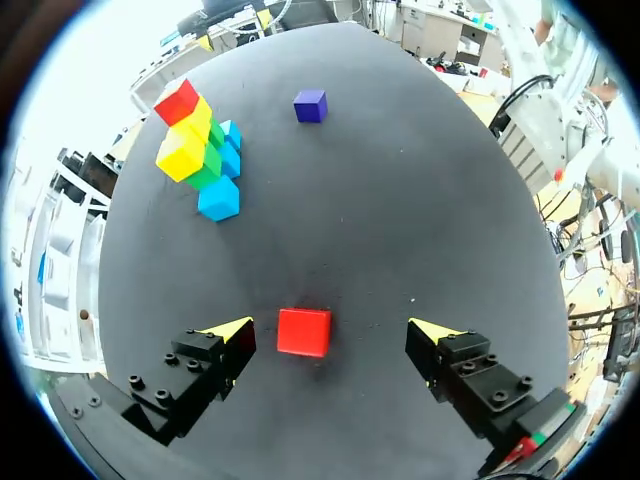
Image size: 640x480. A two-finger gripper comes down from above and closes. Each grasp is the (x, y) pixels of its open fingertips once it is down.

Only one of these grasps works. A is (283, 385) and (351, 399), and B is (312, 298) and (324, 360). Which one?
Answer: B

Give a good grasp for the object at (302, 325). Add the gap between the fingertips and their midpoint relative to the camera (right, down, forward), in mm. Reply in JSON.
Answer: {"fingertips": [[274, 327], [344, 332]], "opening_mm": 53, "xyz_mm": [-15, 64, 146]}

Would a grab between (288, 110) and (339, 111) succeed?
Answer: Yes

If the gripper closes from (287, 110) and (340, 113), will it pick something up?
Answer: Yes

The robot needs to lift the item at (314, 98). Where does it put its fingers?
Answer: [[292, 111], [334, 112]]

